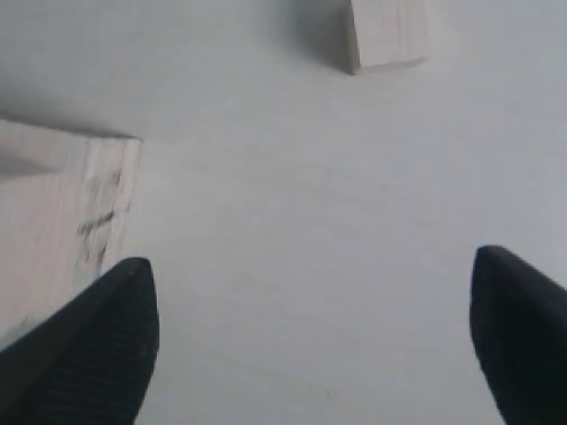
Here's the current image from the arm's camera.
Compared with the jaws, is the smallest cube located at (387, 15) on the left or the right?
right
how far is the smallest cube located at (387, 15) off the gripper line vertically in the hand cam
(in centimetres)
up by 3.4 cm
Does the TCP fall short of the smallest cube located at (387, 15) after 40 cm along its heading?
no
